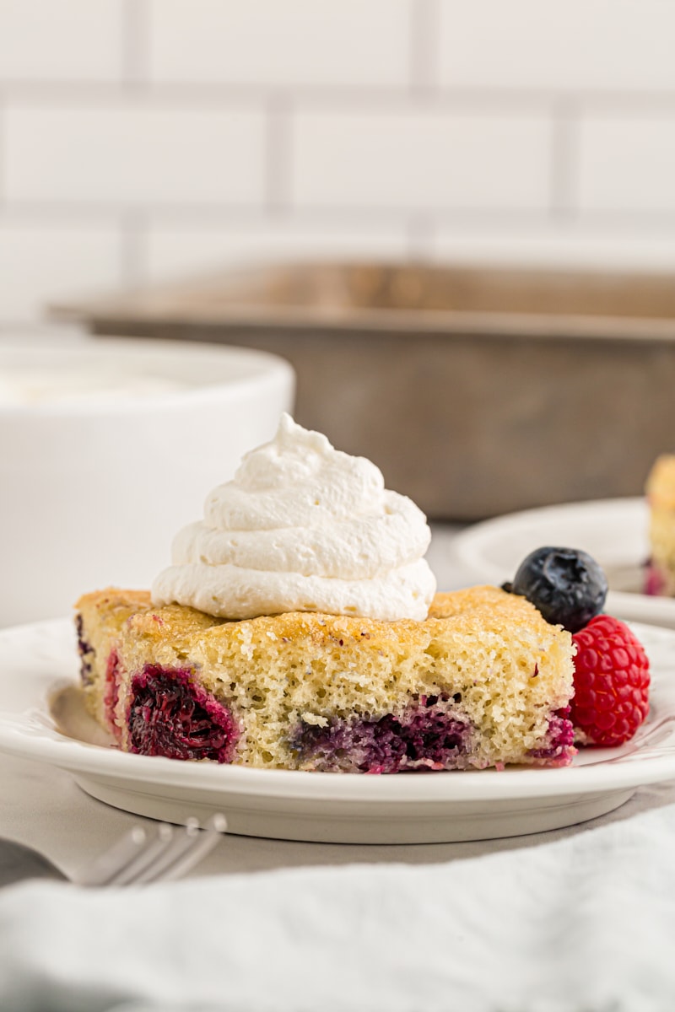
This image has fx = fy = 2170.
what is distance of the whipped cream swirl to the camera
[cm] -> 35.3 centimetres.
Give me a length estimate for the fresh raspberry. [cm] -> 2.1 centimetres.
Teleop here, how wide is the fresh blueberry @ (x=562, y=586) so I can set the jaws? [cm] -> 1.6 centimetres.
Work out how far the fresh raspberry is from the camera's viewpoint. [cm] -> 35.0 centimetres.
